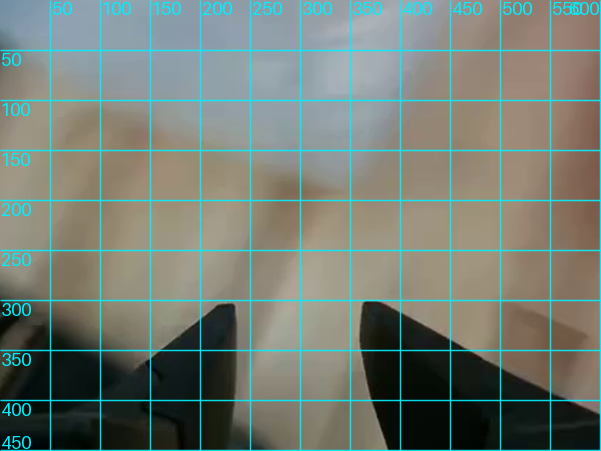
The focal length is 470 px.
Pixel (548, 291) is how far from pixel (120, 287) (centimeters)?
21.0 cm
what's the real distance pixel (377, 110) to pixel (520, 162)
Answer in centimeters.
Best guess: 7.4 cm.
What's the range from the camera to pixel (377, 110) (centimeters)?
25.4 cm.
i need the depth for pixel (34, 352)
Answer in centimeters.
Approximately 23.5 cm.
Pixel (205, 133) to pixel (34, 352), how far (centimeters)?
Roughly 15.1 cm in a straight line.
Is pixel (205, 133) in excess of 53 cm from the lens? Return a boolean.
false
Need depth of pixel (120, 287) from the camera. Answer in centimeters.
Around 24.2 cm.
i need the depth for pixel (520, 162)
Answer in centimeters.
Its depth is about 24.0 cm.
